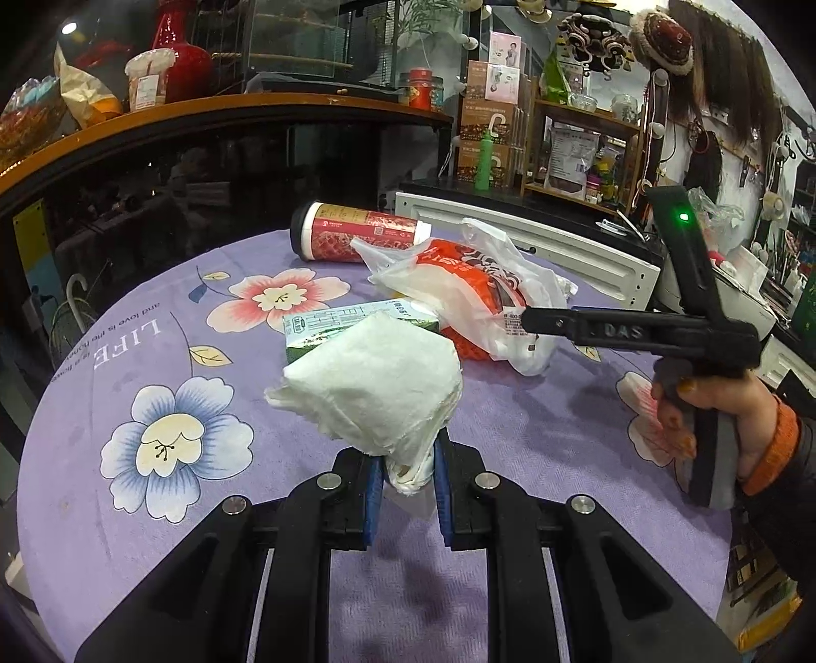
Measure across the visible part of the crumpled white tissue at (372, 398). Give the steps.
Real size ≈ 3.9 cm
Endpoints: (344, 441), (421, 328)
Size in pixels = √((421 - 344)² + (441 - 328)²) = 137 px
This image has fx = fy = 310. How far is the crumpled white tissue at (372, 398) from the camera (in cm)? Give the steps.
Depth = focal length · real size / size in pixels = 310 · 3.9 / 137 = 8.8 cm
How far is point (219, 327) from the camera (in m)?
0.284
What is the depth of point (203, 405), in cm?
20.3
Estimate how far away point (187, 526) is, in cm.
12.6
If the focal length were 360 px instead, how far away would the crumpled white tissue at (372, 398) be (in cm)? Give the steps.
Depth = focal length · real size / size in pixels = 360 · 3.9 / 137 = 10.2 cm
